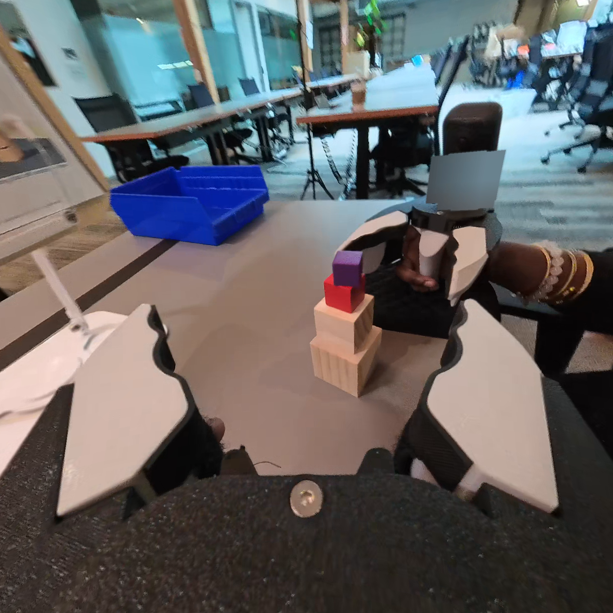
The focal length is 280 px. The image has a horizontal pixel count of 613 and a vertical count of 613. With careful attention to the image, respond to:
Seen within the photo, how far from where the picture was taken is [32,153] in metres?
0.265

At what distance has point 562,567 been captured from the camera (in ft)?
0.145

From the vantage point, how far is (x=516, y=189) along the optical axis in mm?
2362

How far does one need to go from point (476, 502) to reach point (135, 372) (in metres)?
0.092

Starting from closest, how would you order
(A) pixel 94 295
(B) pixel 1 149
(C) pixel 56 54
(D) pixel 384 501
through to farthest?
(D) pixel 384 501, (B) pixel 1 149, (A) pixel 94 295, (C) pixel 56 54

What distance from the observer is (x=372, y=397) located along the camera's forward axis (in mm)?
264

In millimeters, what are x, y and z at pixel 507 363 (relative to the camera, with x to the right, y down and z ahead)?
(60, 17, 82)

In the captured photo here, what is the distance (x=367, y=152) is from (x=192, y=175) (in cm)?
126.4

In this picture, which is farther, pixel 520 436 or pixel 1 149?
pixel 1 149

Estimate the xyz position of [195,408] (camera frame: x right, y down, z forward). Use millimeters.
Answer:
(-29, 27, 72)

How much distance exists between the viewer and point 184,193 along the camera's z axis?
30.07 inches

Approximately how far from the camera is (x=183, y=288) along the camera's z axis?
45.3 centimetres

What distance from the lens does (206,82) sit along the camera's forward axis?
3.873 metres

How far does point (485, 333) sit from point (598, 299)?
36.1 cm

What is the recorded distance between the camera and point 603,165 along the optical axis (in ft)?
8.395

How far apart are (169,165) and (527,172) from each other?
3404 millimetres

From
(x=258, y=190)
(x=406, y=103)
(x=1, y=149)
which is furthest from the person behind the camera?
(x=406, y=103)

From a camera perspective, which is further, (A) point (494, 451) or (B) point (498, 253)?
(B) point (498, 253)

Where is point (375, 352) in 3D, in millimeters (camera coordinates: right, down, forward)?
(67, 45, 269)

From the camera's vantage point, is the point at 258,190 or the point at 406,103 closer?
the point at 258,190

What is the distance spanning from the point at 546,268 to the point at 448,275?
7.62 inches

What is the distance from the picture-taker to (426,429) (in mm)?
68

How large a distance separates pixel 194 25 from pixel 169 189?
174.43 inches
